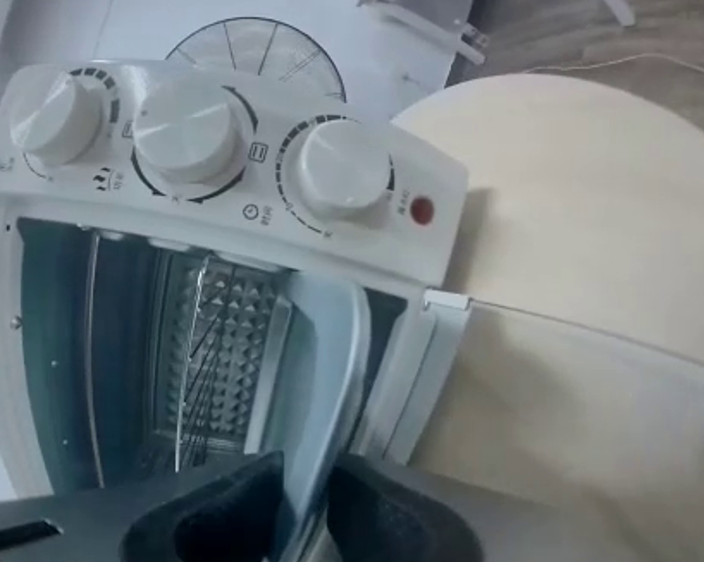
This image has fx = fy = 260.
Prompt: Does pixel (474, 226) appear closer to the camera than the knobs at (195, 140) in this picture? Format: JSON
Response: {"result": false}

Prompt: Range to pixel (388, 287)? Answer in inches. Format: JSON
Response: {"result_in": 5.4}

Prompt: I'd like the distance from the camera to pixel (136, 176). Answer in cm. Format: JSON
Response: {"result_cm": 8.3}

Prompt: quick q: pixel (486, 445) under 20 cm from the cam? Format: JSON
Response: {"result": true}

